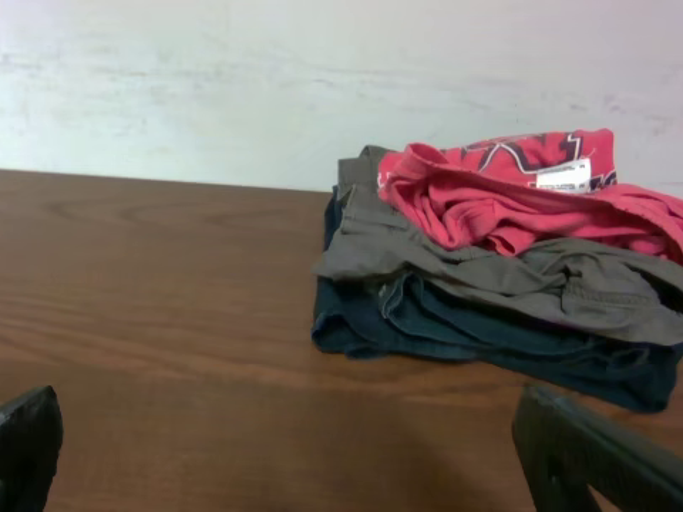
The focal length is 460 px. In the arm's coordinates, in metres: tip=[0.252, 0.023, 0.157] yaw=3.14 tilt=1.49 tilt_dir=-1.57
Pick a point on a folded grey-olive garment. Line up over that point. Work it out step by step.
Folded grey-olive garment: pixel (501, 270)
Going straight down, the gripper lands: below the image
Gap right in the image: about 0.142 m
Gap up in the image: about 0.193 m
Image right, in the arm's axes = (cos(yaw), sin(yaw)) = (cos(3.14), sin(3.14)) = (-1.000, 0.002)
Image up, in the arm's axes = (-sin(yaw), cos(yaw)) = (-0.002, -1.000)
Move = gap right * image right + gap up * image up = 0.142 * (-1.000, 0.002) + 0.193 * (-0.002, -1.000) = (-0.142, -0.193) m
Goal = tip + move = (0.252, 0.023) + (-0.142, -0.193) = (0.110, -0.170) m
Distance to move = sqrt((-0.142)^2 + (-0.193)^2) = 0.240 m
Lined up before moving (within 0.02 m)? 0.240 >= 0.02, so no
